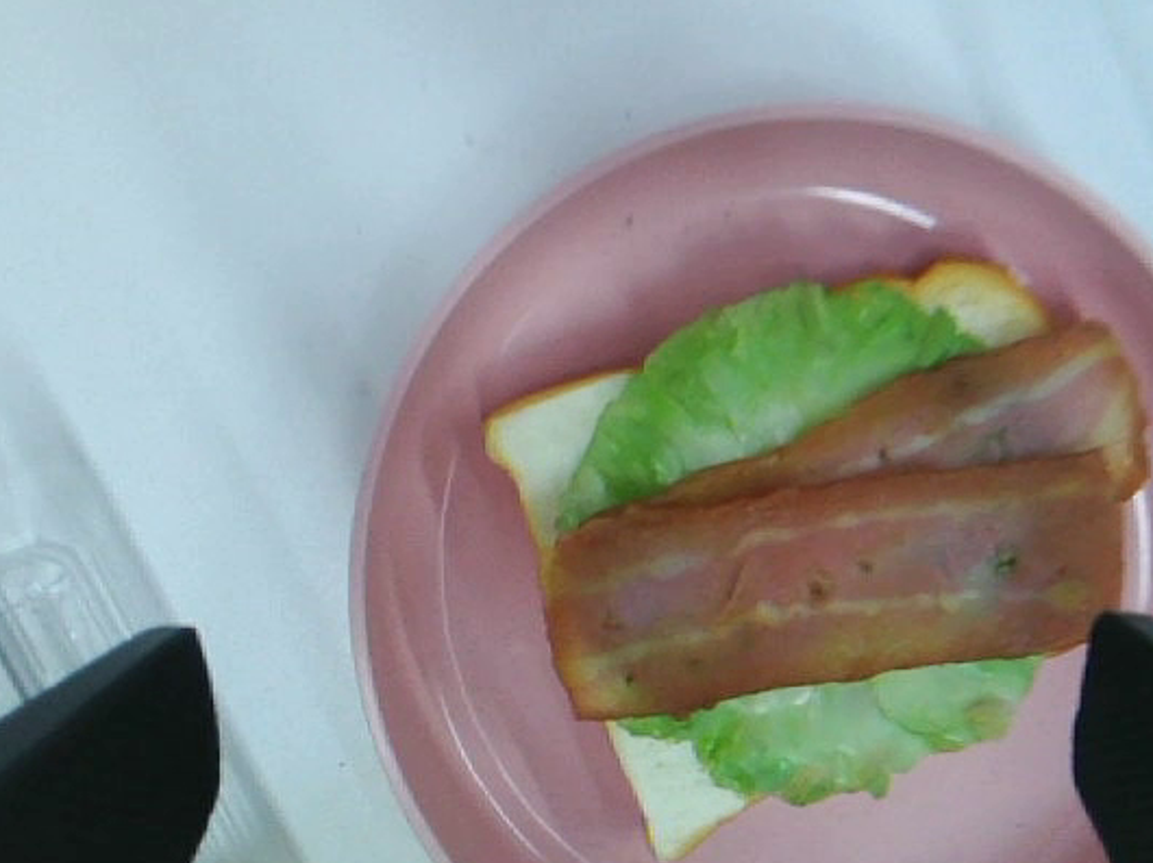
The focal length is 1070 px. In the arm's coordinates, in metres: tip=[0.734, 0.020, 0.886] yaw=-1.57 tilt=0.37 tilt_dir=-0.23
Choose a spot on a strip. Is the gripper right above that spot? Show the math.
Strip: at (686, 607)
Where the gripper would land: (589, 558)
Gap right in the image: about 0.021 m
Gap up in the image: about -0.011 m
Image right, in the arm's axes = (cos(yaw), sin(yaw)) = (cos(-1.57), sin(-1.57)) = (0.001, -1.000)
Image up, in the arm's axes = (-sin(yaw), cos(yaw)) = (1.000, 0.001)
Move = gap right * image right + gap up * image up = 0.021 * (0.001, -1.000) + (-0.011) * (1.000, 0.001) = (-0.011, -0.021) m
Goal = tip + move = (0.734, 0.020) + (-0.011, -0.021) = (0.723, -0.001) m
Distance to move = sqrt((-0.011)^2 + (-0.021)^2) = 0.024 m
Lined up (within 0.02 m)? 0.024 >= 0.02, so no
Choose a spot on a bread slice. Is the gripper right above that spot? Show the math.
Bread slice: at (536, 438)
Where the gripper would land: (589, 558)
Gap right in the image: about -0.012 m
Gap up in the image: about 0.026 m
Image right, in the arm's axes = (cos(yaw), sin(yaw)) = (cos(-1.57), sin(-1.57)) = (0.001, -1.000)
Image up, in the arm's axes = (-sin(yaw), cos(yaw)) = (1.000, 0.001)
Move = gap right * image right + gap up * image up = -0.012 * (0.001, -1.000) + 0.026 * (1.000, 0.001) = (0.026, 0.012) m
Goal = tip + move = (0.734, 0.020) + (0.026, 0.012) = (0.760, 0.032) m
Distance to move = sqrt(0.026^2 + 0.012^2) = 0.029 m
Lined up (within 0.02 m)? 0.029 >= 0.02, so no
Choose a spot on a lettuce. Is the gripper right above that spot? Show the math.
Lettuce: at (777, 361)
Where the gripper would land: (589, 558)
Gap right in the image: about 0.041 m
Gap up in the image: about 0.043 m
Image right, in the arm's axes = (cos(yaw), sin(yaw)) = (cos(-1.57), sin(-1.57)) = (0.001, -1.000)
Image up, in the arm's axes = (-sin(yaw), cos(yaw)) = (1.000, 0.001)
Move = gap right * image right + gap up * image up = 0.041 * (0.001, -1.000) + 0.043 * (1.000, 0.001) = (0.043, -0.041) m
Goal = tip + move = (0.734, 0.020) + (0.043, -0.041) = (0.777, -0.021) m
Distance to move = sqrt(0.043^2 + (-0.041)^2) = 0.059 m
Lined up (within 0.02 m)? 0.059 >= 0.02, so no
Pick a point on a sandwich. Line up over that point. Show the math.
Sandwich: at (821, 531)
Where the gripper would land: (589, 558)
Gap right in the image: about 0.051 m
Gap up in the image: about 0.006 m
Image right, in the arm's axes = (cos(yaw), sin(yaw)) = (cos(-1.57), sin(-1.57)) = (0.001, -1.000)
Image up, in the arm's axes = (-sin(yaw), cos(yaw)) = (1.000, 0.001)
Move = gap right * image right + gap up * image up = 0.051 * (0.001, -1.000) + 0.006 * (1.000, 0.001) = (0.006, -0.051) m
Goal = tip + move = (0.734, 0.020) + (0.006, -0.051) = (0.740, -0.031) m
Distance to move = sqrt(0.006^2 + (-0.051)^2) = 0.051 m
Lined up to begin with (within 0.02 m)? 0.051 >= 0.02, so no
